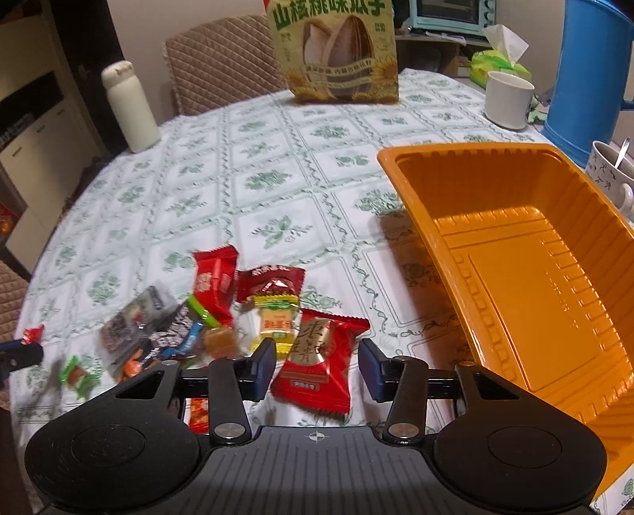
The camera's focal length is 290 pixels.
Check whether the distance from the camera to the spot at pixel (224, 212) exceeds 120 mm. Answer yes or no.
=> yes
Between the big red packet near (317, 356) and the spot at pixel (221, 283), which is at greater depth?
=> the spot at pixel (221, 283)
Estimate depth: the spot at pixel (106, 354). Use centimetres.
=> 18.6 cm
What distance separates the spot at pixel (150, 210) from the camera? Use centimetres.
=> 32.6 cm
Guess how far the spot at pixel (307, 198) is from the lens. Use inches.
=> 11.5 in
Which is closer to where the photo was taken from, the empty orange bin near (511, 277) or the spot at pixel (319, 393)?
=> the spot at pixel (319, 393)
